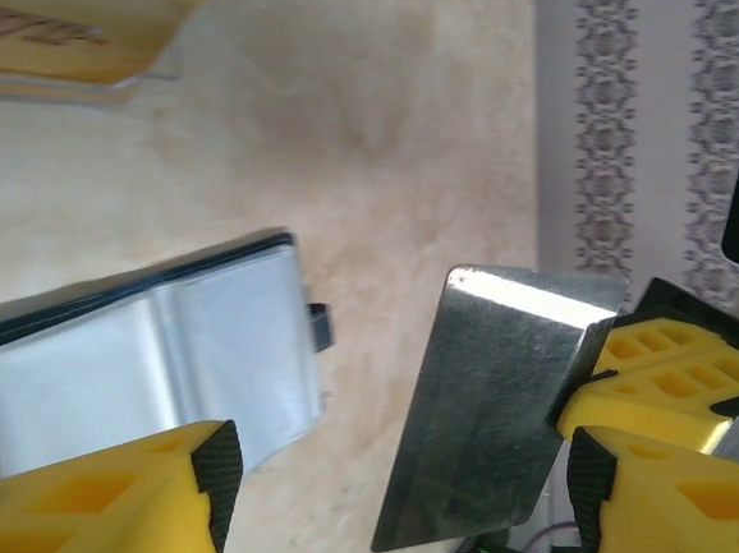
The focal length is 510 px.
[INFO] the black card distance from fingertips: 1.6 inches
